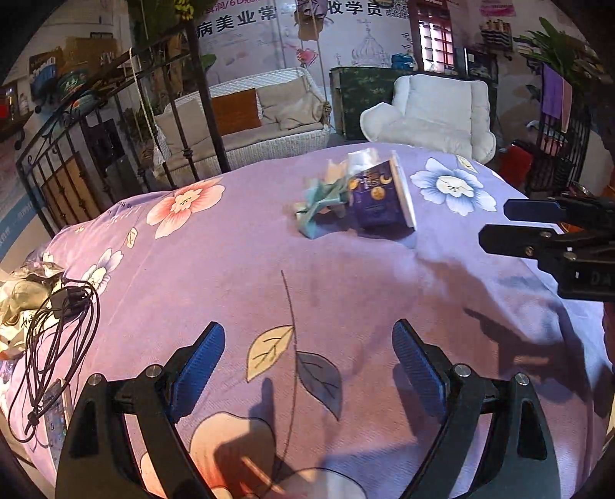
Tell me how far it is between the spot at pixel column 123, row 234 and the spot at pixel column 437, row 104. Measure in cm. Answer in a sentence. The distance from the spot at pixel column 123, row 234 to the spot at pixel column 437, row 104 is 196 cm.
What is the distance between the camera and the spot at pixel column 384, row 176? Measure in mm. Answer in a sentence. In camera coordinates, the spot at pixel column 384, row 176 has a depth of 221 mm.
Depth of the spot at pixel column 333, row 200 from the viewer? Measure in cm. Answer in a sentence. The depth of the spot at pixel column 333, row 200 is 24 cm.
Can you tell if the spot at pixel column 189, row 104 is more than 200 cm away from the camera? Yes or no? No
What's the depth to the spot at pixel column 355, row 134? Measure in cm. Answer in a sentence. The spot at pixel column 355, row 134 appears at a camera distance of 194 cm.
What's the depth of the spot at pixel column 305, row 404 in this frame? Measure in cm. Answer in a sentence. From the lens, the spot at pixel column 305, row 404 is about 14 cm away.
